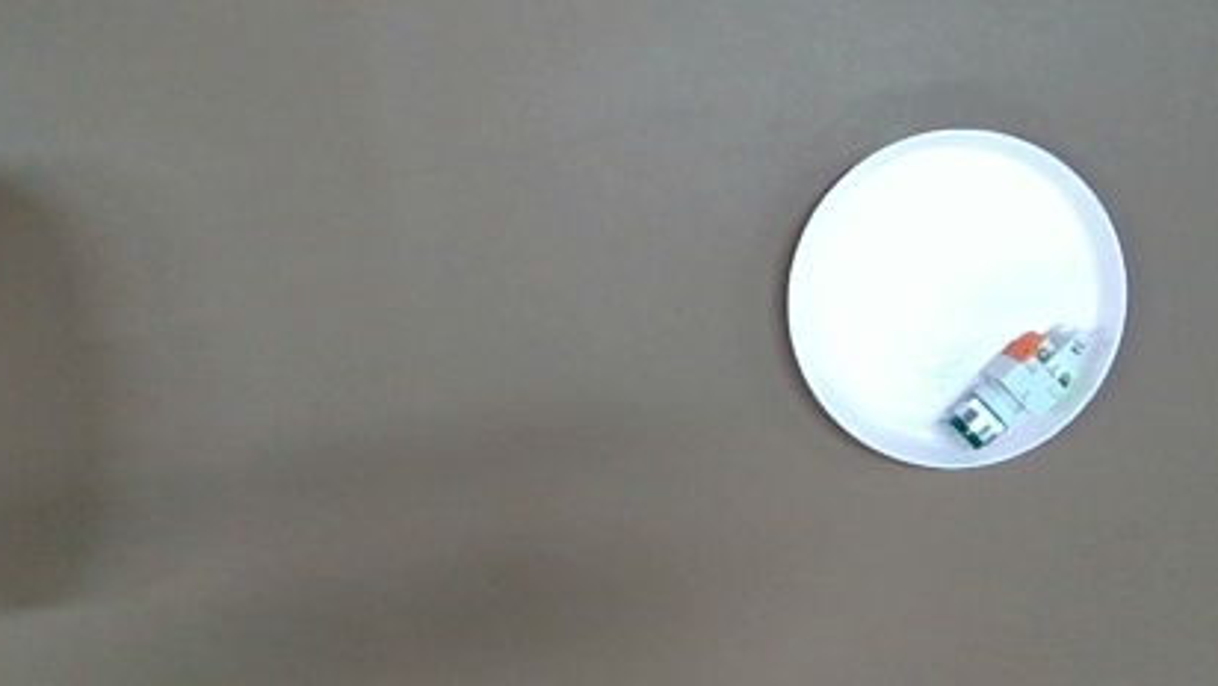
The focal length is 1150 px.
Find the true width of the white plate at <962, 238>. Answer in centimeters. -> Roughly 18.3 centimeters
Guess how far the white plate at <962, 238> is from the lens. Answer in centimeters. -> Roughly 62.7 centimeters
